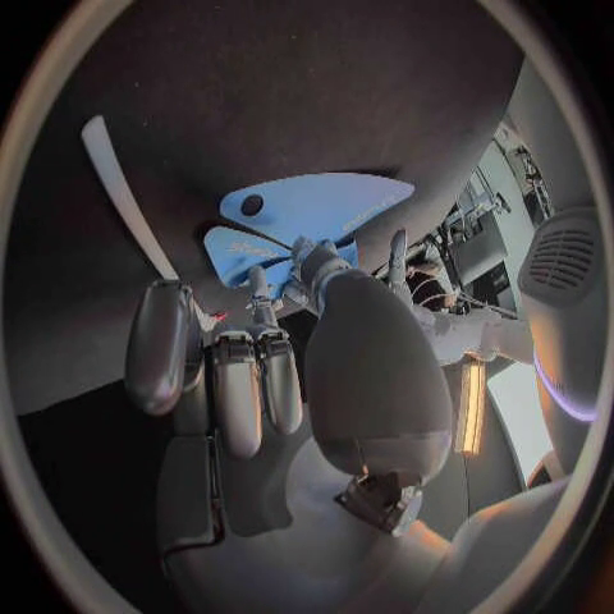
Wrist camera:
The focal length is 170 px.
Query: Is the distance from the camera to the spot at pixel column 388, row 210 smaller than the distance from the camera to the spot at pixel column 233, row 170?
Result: No
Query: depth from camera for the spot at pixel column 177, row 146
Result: 0.047 metres
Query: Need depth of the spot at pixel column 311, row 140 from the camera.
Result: 0.079 metres
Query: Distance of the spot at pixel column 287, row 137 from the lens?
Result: 0.071 metres
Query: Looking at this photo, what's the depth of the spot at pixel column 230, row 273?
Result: 0.150 metres
